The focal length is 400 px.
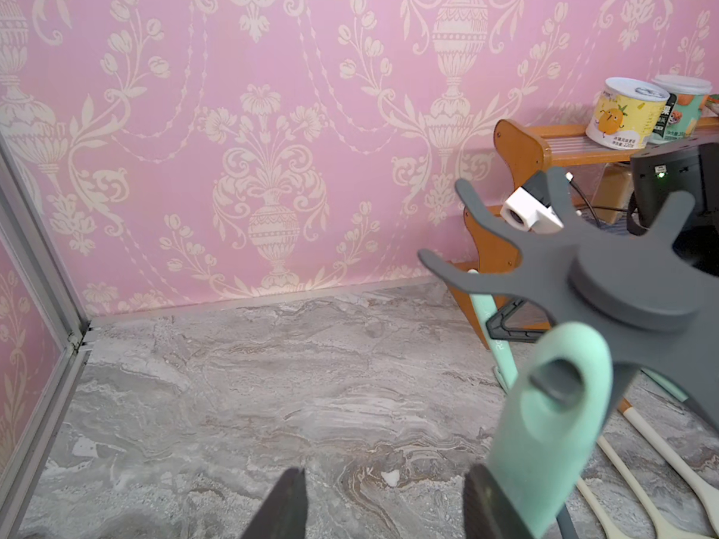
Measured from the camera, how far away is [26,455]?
1.688 ft

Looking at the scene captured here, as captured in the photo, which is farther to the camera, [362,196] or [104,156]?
[362,196]

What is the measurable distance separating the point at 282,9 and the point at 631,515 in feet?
2.24

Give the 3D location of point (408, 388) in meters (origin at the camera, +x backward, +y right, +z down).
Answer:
(-0.559, 0.071, 0.154)

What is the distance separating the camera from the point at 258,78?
53.1 centimetres

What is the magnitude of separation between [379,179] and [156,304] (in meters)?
0.42

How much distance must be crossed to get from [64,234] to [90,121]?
0.560 feet

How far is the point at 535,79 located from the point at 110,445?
74.0 cm

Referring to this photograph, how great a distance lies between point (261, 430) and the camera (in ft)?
1.68

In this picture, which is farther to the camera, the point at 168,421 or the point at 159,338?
the point at 159,338

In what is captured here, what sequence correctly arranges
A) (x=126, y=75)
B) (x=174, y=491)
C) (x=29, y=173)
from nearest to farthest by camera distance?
(x=174, y=491) → (x=126, y=75) → (x=29, y=173)

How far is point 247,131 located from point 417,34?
0.27 m

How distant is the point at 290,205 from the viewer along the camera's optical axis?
640 millimetres

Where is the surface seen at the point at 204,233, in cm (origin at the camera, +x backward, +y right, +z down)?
(-64.1, -23.8, -5.4)

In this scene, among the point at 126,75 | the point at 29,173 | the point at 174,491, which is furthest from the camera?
the point at 29,173

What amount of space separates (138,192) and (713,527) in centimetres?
79.9

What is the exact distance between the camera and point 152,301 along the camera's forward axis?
69.4 cm

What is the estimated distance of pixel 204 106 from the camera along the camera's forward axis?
539 millimetres

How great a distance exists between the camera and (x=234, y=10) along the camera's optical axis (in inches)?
19.07

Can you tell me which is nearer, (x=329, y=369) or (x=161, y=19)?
(x=161, y=19)

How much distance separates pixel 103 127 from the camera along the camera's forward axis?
53.2 centimetres

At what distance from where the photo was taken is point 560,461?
83 mm

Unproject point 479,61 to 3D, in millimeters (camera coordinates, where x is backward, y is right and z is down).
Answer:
(-566, 176, -285)
